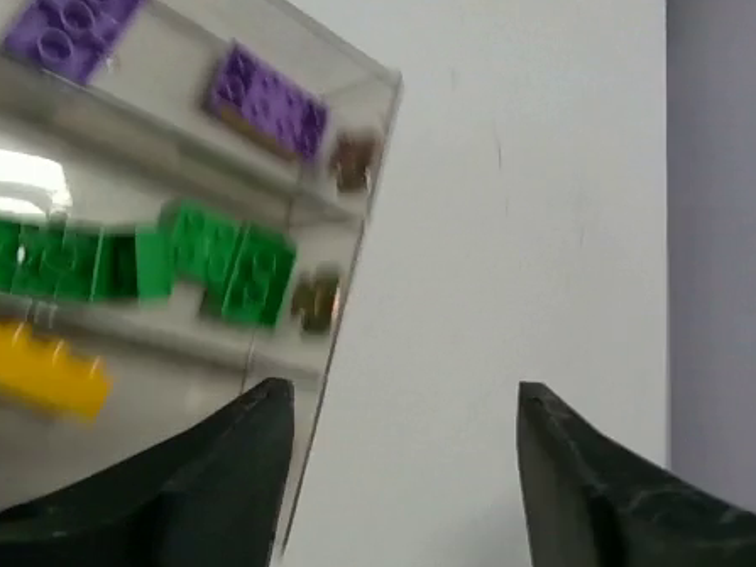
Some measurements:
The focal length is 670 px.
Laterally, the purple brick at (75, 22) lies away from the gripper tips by 14 centimetres to the left.
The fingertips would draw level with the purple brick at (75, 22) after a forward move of 19 centimetres.
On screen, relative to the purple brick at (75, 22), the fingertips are lower.
